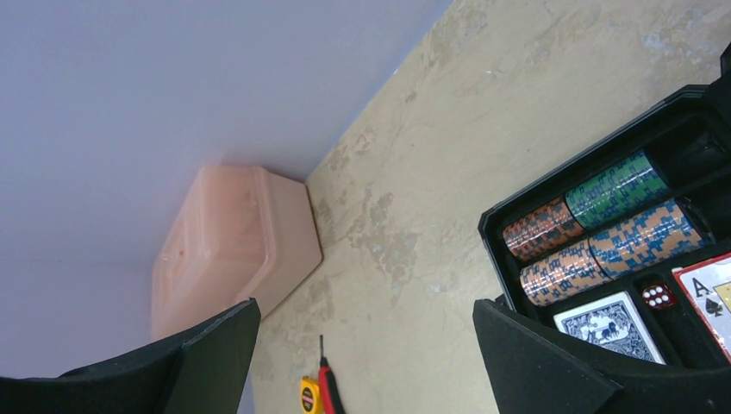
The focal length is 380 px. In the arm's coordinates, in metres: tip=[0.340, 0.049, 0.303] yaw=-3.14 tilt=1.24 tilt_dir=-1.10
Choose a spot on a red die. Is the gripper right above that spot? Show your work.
Red die: pixel (659, 297)
Where the gripper would land: (622, 306)
Offset right in the picture ≈ 0.026 m
Offset up in the picture ≈ 0.006 m
Picture right, in the arm's axes = (cos(yaw), sin(yaw)) = (cos(-3.14), sin(-3.14)) = (-1.000, -0.002)
Picture up, in the arm's axes = (-sin(yaw), cos(yaw)) = (0.002, -1.000)
Move = offset right × picture right + offset up × picture up = 0.026 × (-1.000, -0.002) + 0.006 × (0.002, -1.000) = (-0.026, -0.006) m
Goal = tip + move = (0.340, 0.049) + (-0.026, -0.006) = (0.314, 0.043) m
Length of the move = √((-0.026)² + (-0.006)²) = 0.027 m
Lined up (within 0.02 m)? 0.027 ≥ 0.02, so no
